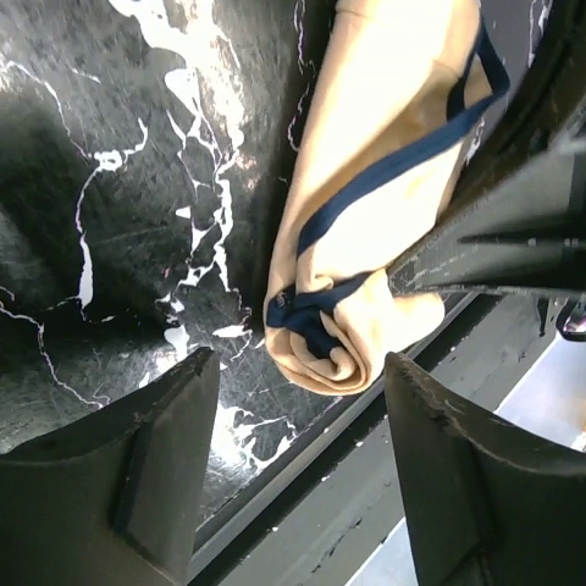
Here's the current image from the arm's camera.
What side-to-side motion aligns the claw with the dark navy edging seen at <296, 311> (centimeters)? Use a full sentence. To line the gripper up with the dark navy edging seen at <296, 311>, it needs to move 0.3 cm left.
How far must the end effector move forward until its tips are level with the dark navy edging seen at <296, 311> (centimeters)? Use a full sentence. In the gripper's forward direction, the gap from the tips to the dark navy edging seen at <296, 311> measures 2.4 cm.
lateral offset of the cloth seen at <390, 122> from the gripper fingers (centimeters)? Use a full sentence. Relative to the jaws, the side-to-side position of the cloth is 2.8 cm right.
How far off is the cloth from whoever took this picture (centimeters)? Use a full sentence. Seen from the camera, the cloth lies at a depth of 15.6 cm.
